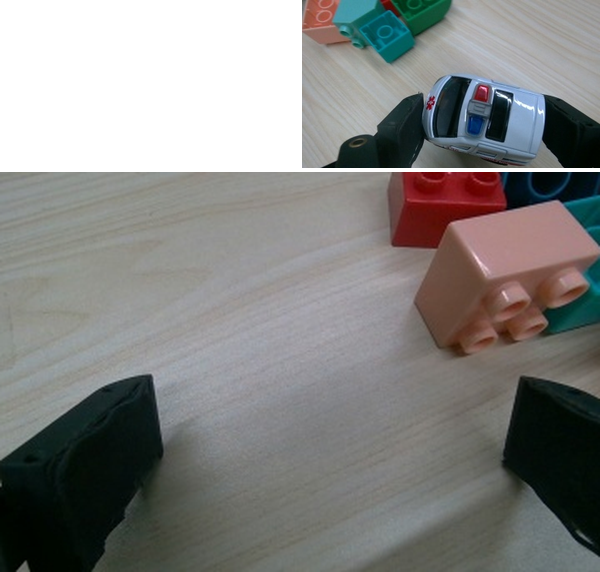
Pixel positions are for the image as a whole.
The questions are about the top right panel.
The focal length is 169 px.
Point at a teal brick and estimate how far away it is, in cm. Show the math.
Pixel: (385, 35)
Edge pixels: (373, 47), (404, 25)
Apparent size = sqrt((404 - 373)^2 + (47 - 25)^2) = 38 px
True size ≈ 3.2 cm
Distance = focal length * true size / apparent size = 169 * 3.2 / 38 = 14.2 cm
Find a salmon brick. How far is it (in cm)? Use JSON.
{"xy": [321, 21], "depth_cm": 14.8}
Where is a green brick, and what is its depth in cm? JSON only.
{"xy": [422, 12], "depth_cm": 14.6}
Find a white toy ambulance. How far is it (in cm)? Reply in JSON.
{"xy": [484, 118], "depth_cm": 6.5}
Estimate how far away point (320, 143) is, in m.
0.14
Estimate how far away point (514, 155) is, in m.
0.07
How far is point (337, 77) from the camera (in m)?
0.15
